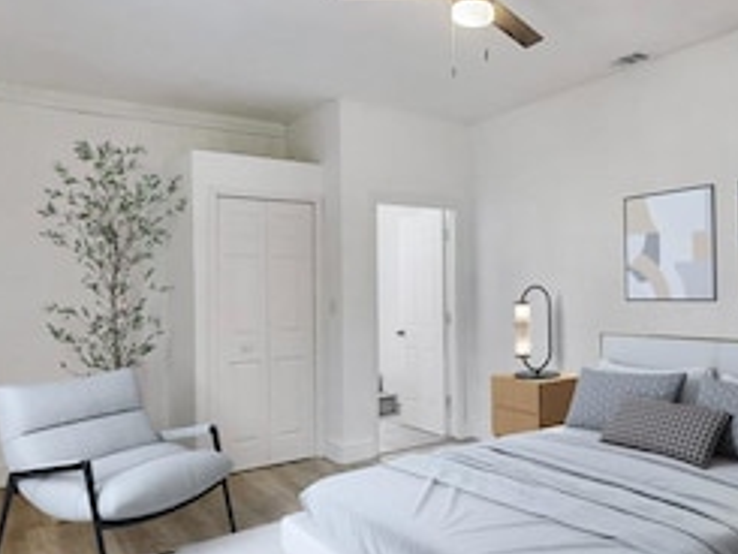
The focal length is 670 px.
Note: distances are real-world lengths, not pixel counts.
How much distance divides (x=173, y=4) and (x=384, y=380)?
4.40m

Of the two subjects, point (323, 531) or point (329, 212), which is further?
point (329, 212)

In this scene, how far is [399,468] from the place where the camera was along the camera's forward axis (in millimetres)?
3070

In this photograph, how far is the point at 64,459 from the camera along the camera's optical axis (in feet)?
12.7

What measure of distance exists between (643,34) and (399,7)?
1.37 metres

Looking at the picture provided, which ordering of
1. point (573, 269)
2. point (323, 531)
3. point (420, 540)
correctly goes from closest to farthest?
point (420, 540), point (323, 531), point (573, 269)

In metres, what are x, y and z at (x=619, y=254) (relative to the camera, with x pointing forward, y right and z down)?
(4.22, 1.70, -0.15)

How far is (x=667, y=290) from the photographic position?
3848 mm

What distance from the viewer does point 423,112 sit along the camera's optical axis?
546 centimetres

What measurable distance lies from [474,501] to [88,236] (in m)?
3.89

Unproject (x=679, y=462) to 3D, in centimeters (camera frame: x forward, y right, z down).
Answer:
(276, 141, 84)

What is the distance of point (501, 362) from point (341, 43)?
2.65 metres

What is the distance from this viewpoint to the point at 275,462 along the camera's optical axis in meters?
5.39

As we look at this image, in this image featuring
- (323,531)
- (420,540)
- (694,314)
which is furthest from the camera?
(694,314)

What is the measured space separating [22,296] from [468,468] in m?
3.69

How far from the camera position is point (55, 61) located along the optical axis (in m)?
4.74

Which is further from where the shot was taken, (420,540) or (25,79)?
(25,79)

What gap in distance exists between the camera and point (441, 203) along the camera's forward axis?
556cm

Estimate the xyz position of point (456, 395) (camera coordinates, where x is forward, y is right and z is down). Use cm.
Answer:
(566, 82, 101)

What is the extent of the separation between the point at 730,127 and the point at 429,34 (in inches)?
70.2

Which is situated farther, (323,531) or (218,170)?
(218,170)

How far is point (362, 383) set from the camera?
17.4 ft

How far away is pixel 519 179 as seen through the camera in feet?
16.8
